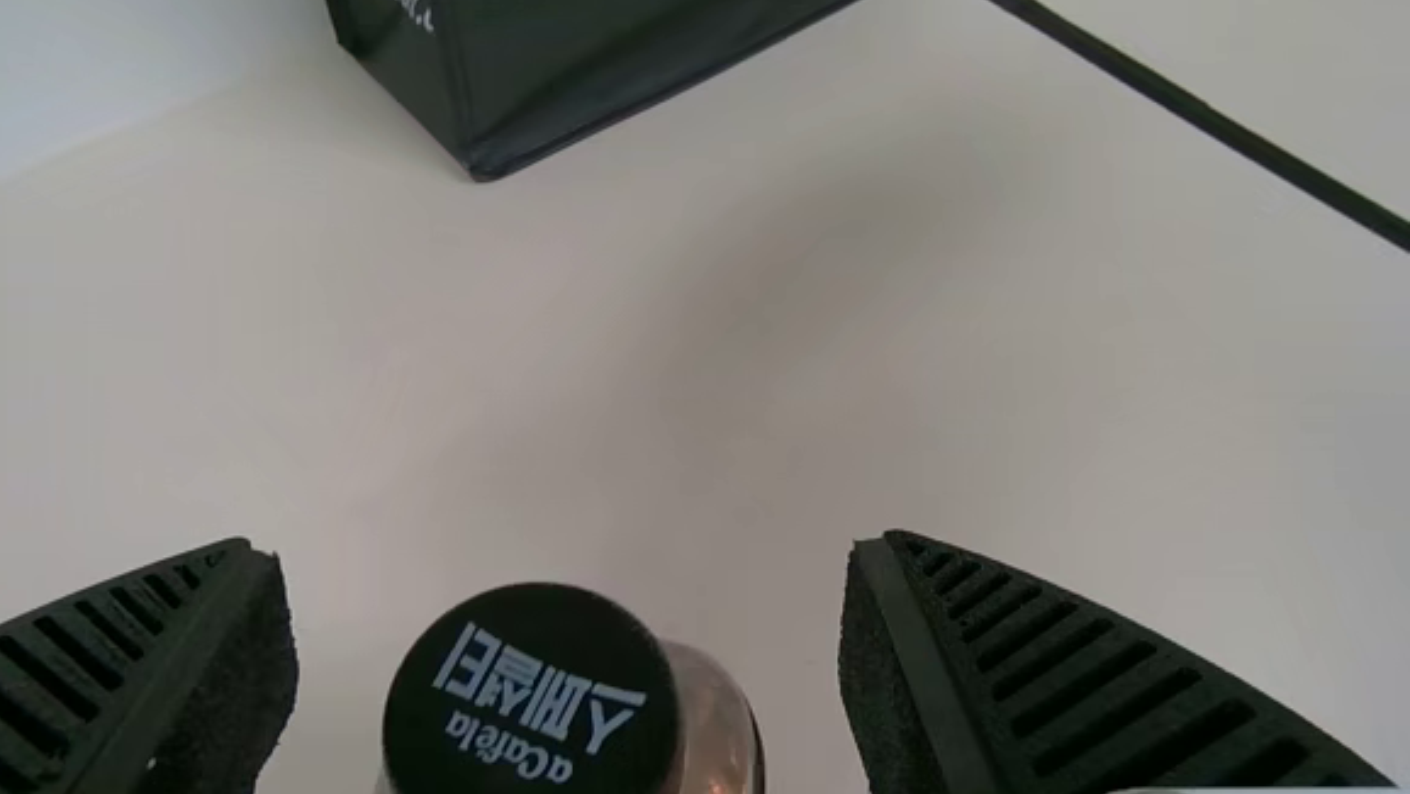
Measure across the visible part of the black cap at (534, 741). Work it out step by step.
True size ≈ 3.7 cm
Edges: (383, 741), (680, 741)
Size in the image = 680 − 383 = 297 px
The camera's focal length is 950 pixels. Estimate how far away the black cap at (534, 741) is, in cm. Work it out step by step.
Depth = focal length × true size / size in the image = 950 × 3.7 / 297 = 11.8 cm
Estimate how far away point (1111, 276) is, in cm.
37.8
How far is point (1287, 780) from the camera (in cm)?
7.5
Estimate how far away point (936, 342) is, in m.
0.363
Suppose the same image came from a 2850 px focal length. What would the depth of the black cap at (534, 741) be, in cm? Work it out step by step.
Depth = focal length × true size / size in the image = 2850 × 3.7 / 297 = 35.5 cm
